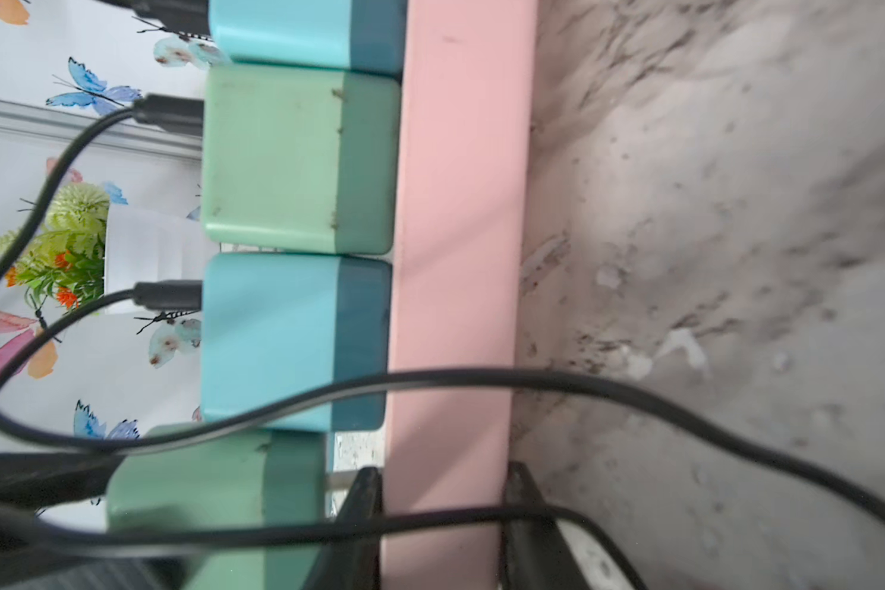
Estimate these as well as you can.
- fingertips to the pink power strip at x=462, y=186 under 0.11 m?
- yes
